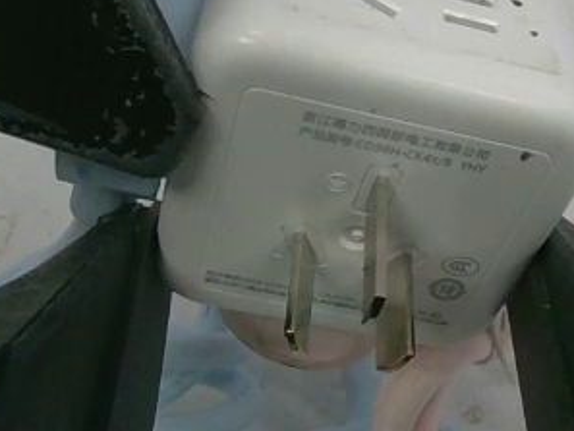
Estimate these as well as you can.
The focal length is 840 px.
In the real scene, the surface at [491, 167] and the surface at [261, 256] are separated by 0.04 metres, point to point.
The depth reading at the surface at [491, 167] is 0.11 metres.
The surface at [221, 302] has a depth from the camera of 0.13 metres.
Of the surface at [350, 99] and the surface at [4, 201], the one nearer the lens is the surface at [350, 99].
